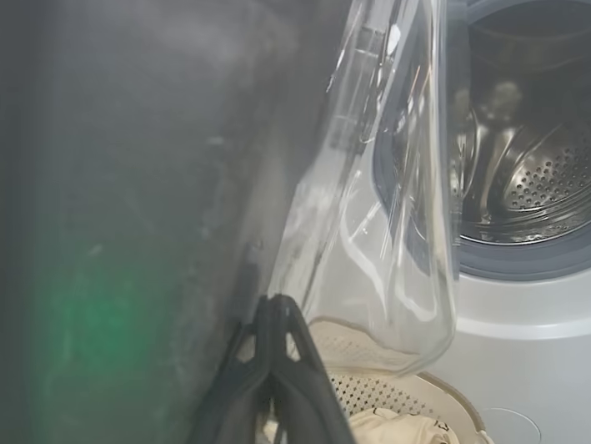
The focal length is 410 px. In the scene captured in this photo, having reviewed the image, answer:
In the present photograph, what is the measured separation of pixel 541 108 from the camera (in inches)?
17.21

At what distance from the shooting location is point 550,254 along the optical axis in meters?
0.476

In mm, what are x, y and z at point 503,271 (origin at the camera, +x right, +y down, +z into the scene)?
(250, 60, 501)

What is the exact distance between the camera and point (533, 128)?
1.478 feet

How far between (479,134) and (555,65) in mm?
97

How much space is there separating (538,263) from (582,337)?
0.336 ft

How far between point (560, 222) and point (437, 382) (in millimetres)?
264

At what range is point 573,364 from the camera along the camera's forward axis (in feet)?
1.647

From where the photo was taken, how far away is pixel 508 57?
0.420 m

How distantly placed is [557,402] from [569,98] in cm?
38.4

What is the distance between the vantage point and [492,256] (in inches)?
19.86

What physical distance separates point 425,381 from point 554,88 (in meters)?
0.396

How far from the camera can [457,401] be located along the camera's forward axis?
551 millimetres

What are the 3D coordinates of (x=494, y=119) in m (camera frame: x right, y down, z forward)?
(0.219, -0.112, 0.462)

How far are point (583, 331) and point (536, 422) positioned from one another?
0.167 m

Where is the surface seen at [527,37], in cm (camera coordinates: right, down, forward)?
(22.2, -17.7, 40.1)

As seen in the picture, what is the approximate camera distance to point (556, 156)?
17.74 inches

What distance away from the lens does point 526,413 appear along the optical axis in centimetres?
56.1
